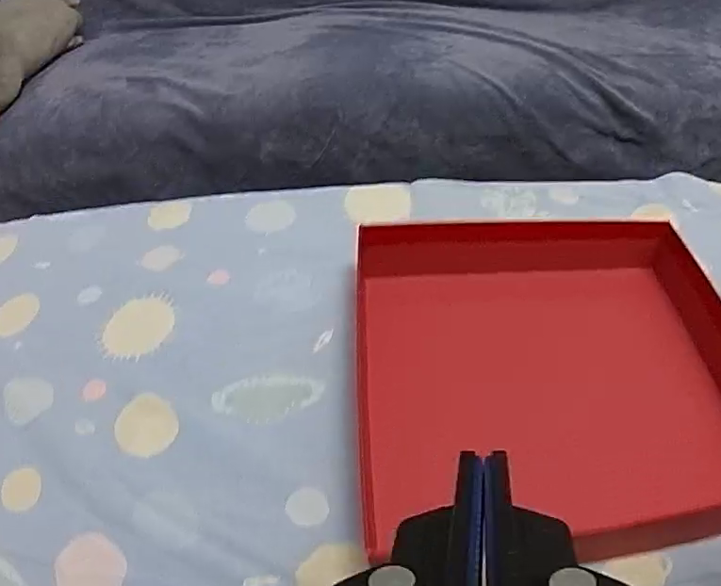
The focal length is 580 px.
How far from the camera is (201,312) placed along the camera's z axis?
0.43 metres

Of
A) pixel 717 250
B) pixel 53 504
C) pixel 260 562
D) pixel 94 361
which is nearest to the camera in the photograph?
pixel 260 562

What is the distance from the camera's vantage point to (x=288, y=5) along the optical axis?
1164 mm

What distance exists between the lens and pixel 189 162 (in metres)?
0.91

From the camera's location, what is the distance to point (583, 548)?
0.793 feet

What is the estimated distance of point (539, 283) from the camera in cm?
42.6

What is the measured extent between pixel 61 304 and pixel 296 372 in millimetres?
227

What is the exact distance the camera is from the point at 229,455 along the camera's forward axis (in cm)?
33.3

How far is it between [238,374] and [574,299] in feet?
0.81

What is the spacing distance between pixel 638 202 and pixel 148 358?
0.45 m

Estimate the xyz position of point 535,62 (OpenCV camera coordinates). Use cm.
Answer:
(28.6, -40.1, 91.0)

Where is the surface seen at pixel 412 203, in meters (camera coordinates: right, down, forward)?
(0.045, -0.081, 0.517)

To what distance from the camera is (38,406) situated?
1.200 feet

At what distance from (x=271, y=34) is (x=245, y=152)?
1.012ft

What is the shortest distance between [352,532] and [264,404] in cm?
10.4

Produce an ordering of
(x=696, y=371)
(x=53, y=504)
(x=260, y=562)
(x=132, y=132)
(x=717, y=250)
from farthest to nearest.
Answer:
(x=132, y=132)
(x=717, y=250)
(x=696, y=371)
(x=53, y=504)
(x=260, y=562)

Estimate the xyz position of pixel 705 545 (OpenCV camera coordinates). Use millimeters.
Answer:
(184, 141, 254)

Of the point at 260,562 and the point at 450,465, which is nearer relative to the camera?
the point at 260,562

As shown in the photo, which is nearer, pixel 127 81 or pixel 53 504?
pixel 53 504

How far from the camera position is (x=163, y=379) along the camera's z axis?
38.1 centimetres

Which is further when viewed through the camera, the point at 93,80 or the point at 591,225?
the point at 93,80

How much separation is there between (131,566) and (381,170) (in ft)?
2.50

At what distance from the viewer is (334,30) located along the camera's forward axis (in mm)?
1014
